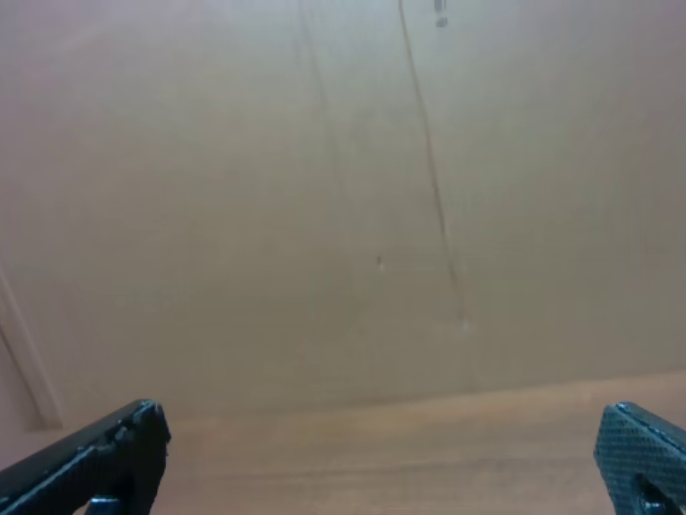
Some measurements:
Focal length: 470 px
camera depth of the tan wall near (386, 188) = 64 centimeters
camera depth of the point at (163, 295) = 81 centimeters
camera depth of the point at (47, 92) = 79 centimeters
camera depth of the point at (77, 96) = 77 centimeters
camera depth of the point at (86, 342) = 89 centimeters
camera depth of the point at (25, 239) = 89 centimeters
